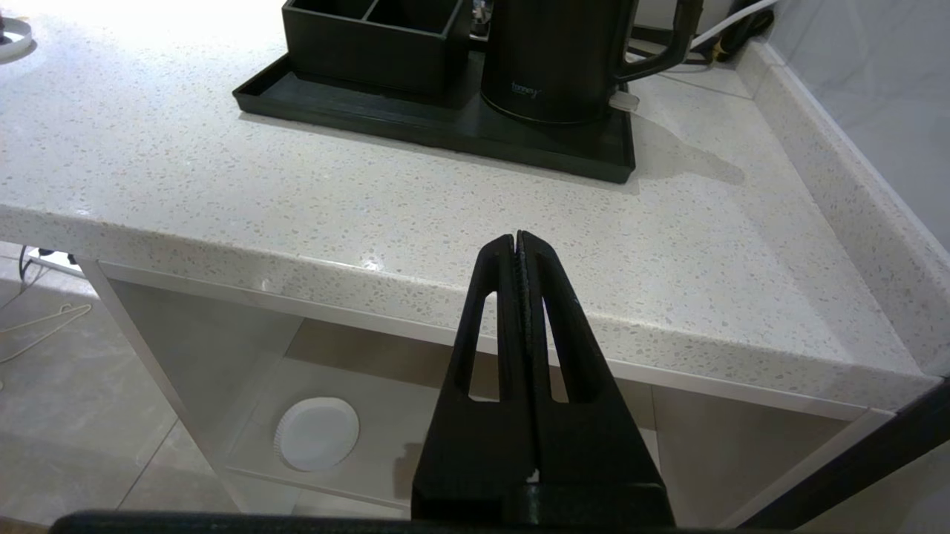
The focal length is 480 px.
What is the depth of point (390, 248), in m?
0.309
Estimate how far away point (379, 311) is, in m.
0.314
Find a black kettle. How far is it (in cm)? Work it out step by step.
Location: (559, 65)
Edge pixels: (485, 62), (680, 62)
Apparent span = 680 − 485 = 195 px
Physical span ≈ 18.0 cm
Depth = focal length × physical span / apparent span = 480 × 18.0 / 195 = 44.3 cm
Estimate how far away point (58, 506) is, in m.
0.989
